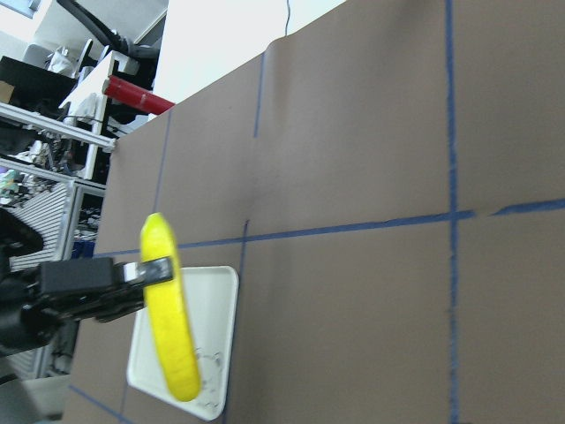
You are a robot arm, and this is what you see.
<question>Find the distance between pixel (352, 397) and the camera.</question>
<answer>roughly 531mm</answer>
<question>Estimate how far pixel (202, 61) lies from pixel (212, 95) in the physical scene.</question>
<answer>roughly 376mm</answer>
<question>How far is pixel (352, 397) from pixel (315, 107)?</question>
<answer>roughly 460mm</answer>
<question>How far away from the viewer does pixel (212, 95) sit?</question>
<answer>roughly 998mm</answer>
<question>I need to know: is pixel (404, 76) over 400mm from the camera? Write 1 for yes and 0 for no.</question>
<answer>1</answer>
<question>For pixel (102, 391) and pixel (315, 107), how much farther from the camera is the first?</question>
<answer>roughly 364mm</answer>
